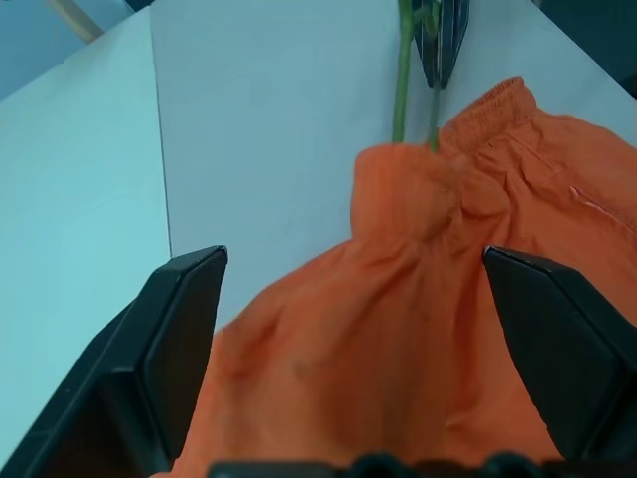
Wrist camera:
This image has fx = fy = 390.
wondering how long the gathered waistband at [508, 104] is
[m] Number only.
0.06
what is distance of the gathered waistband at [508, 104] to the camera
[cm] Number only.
25
